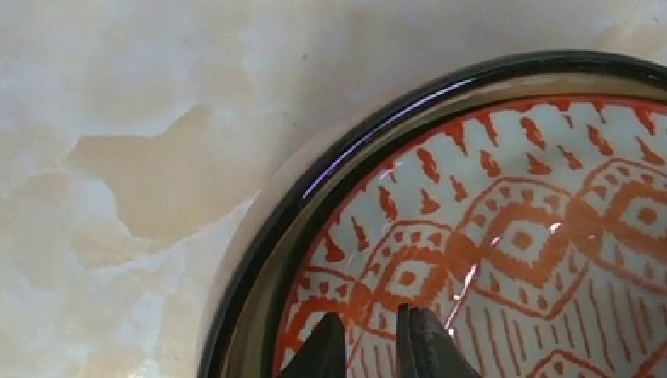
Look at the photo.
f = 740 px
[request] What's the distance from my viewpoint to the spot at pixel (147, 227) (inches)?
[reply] Around 6.8 inches
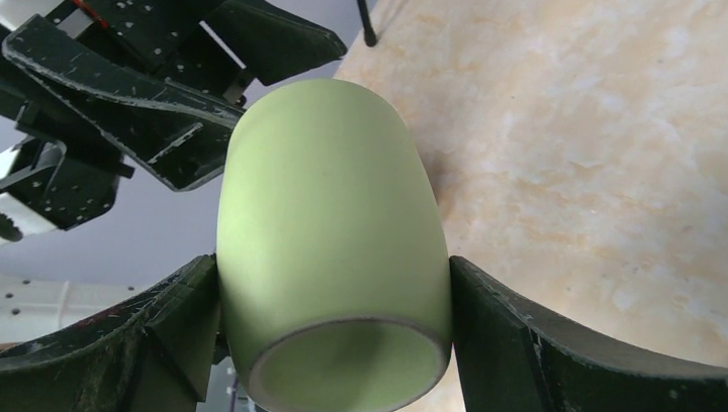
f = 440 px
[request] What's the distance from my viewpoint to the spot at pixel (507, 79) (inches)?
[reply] Around 17.0 inches
